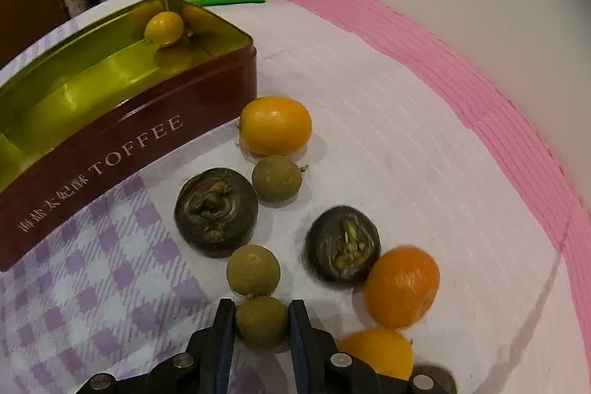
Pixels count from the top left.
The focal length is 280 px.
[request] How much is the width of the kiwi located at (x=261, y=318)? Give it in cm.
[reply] 2.1
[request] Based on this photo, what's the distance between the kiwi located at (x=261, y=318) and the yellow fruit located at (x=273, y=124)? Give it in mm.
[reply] 94
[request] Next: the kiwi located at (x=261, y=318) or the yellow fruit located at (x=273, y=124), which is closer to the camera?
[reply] kiwi
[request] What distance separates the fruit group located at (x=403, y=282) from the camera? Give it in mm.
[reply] 100
